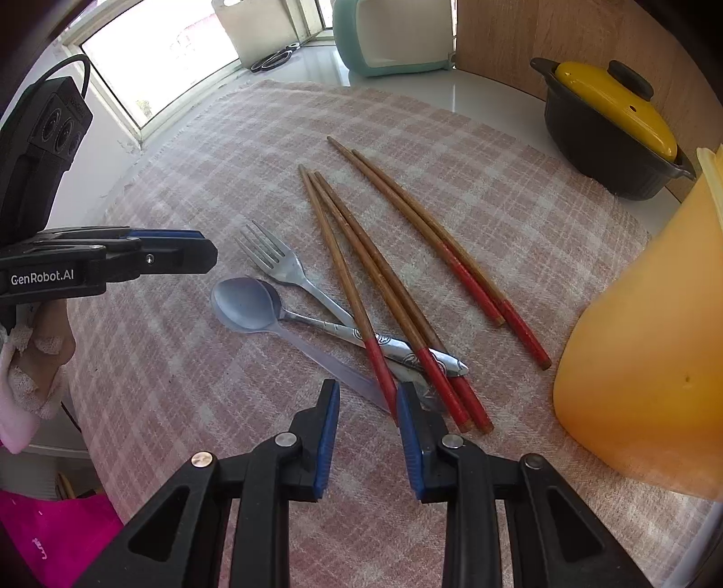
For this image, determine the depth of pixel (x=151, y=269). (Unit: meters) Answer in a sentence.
The camera's distance to pixel (x=151, y=269) comes out to 0.104 metres.
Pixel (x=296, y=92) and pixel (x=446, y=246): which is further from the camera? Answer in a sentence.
Depth comparison of pixel (x=296, y=92) and pixel (x=446, y=246): the farther is pixel (x=296, y=92).
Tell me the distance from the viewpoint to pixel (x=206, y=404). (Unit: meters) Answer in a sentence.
The distance from the camera to pixel (x=206, y=404) is 0.161 metres.
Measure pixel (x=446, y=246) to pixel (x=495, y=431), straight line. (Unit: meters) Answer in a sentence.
A string stretched from pixel (x=446, y=246) to pixel (x=495, y=431) would measure 0.113 metres.
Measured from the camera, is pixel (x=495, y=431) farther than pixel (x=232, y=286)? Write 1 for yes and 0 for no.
0
